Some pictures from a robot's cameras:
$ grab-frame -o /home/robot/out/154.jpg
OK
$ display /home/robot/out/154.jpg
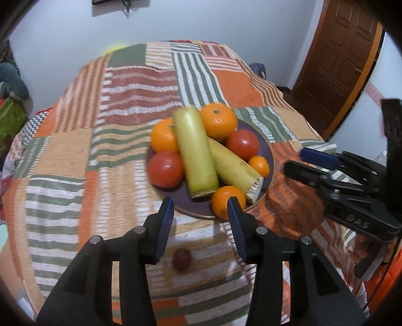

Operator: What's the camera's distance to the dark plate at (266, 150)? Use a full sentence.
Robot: In camera coordinates, the dark plate at (266, 150) has a depth of 9.1 in.
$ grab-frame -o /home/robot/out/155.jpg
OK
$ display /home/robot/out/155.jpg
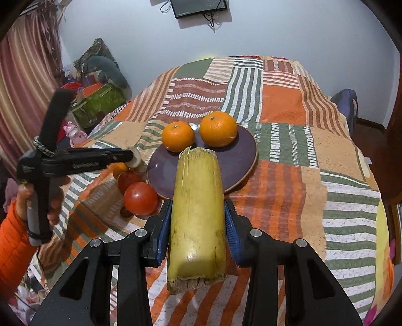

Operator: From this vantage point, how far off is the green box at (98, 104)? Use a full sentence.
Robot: The range from the camera to the green box at (98, 104) is 46.0 in.
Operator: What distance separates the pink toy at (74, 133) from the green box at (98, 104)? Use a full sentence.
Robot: From the pink toy at (74, 133) to the green box at (98, 104) it is 23.5 in.
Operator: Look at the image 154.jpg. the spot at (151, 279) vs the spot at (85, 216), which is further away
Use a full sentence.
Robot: Measured from the camera, the farther of the spot at (151, 279) and the spot at (85, 216) is the spot at (85, 216).
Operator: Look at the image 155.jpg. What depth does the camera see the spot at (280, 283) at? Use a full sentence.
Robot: Measured from the camera, the spot at (280, 283) is 4.3 in away.
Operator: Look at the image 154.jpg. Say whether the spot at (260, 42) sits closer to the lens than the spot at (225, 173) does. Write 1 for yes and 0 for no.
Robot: 0
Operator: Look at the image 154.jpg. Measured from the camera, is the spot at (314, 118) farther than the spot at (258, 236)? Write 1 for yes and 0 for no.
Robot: 1
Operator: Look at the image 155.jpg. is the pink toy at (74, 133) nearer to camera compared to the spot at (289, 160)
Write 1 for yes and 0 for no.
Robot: 0
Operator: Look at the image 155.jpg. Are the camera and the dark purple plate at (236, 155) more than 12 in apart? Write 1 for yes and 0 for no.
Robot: 0
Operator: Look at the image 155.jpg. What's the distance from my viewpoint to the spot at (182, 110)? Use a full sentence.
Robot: Along the camera's viewing axis, the spot at (182, 110) is 16.0 in out.
